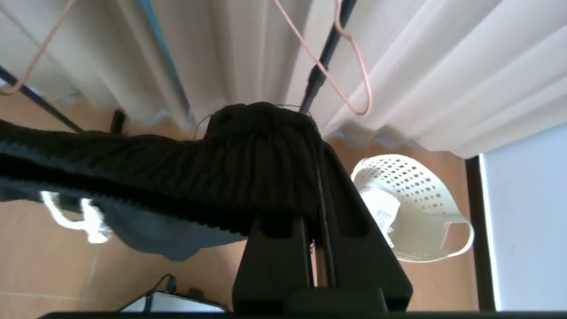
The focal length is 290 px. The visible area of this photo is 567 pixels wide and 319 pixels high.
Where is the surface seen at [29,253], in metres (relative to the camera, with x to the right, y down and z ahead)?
(-1.003, 0.372, 1.133)

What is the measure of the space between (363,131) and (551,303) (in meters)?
0.908

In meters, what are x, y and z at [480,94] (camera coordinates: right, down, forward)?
(0.642, -0.213, 0.935)

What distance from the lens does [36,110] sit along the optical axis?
52.00 inches

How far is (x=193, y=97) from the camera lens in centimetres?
108.2

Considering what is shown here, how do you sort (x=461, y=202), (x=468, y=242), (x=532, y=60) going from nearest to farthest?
(x=532, y=60) → (x=468, y=242) → (x=461, y=202)

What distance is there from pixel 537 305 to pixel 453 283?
0.961 ft

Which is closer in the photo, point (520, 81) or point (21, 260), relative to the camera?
point (520, 81)

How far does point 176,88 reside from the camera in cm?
105.0

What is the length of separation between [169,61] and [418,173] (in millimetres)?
987

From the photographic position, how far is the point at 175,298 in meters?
0.926

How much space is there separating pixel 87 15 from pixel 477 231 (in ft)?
5.596

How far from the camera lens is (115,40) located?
2.900 ft

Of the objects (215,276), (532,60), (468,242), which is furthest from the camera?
(215,276)

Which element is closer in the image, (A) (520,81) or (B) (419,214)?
(A) (520,81)

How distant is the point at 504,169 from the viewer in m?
1.252

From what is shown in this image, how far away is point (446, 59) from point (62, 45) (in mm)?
1160

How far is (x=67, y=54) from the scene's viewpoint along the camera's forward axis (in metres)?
0.956

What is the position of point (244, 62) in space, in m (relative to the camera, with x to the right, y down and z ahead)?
(-0.120, -0.303, 0.898)

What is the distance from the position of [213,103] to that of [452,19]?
2.799 ft

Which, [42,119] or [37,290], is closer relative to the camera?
[37,290]

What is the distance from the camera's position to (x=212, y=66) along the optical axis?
96.3 centimetres

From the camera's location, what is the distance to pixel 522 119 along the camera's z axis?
1075 millimetres
